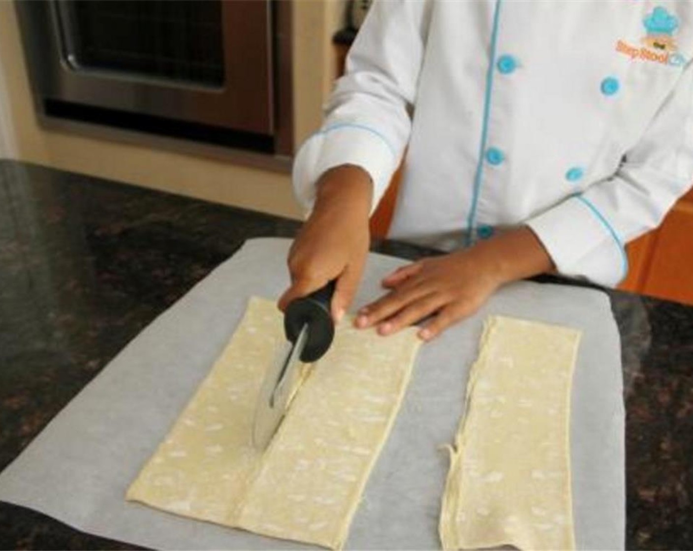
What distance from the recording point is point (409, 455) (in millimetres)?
480

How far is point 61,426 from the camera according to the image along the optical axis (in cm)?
48

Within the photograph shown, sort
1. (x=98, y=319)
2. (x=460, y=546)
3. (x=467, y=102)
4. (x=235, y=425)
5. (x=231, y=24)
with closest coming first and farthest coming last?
(x=460, y=546) < (x=235, y=425) < (x=98, y=319) < (x=467, y=102) < (x=231, y=24)

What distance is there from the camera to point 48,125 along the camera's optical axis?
1.60 metres

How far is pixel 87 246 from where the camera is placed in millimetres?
686

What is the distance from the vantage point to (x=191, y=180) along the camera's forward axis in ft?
5.08

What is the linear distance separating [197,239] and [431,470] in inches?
13.7

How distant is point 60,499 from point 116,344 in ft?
0.51

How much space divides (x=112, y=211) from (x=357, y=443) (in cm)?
40

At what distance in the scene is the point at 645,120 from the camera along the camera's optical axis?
67cm

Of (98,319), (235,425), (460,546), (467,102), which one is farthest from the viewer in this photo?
(467,102)

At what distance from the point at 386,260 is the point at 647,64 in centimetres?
29

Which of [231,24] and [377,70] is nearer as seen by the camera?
[377,70]

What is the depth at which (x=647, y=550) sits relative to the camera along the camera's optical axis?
42 cm

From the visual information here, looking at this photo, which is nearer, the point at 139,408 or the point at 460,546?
the point at 460,546

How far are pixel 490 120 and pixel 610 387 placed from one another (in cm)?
29

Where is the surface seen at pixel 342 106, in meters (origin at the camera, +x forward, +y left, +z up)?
(0.68, 0.00, 0.16)

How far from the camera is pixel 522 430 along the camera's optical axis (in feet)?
1.62

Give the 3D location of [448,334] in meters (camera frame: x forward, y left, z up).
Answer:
(0.59, -0.08, -0.05)

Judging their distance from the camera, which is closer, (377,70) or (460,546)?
(460,546)

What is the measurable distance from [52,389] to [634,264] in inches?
38.4

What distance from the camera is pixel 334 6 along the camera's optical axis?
49.4 inches

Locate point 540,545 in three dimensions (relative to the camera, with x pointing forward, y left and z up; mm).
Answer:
(416, -112, -156)
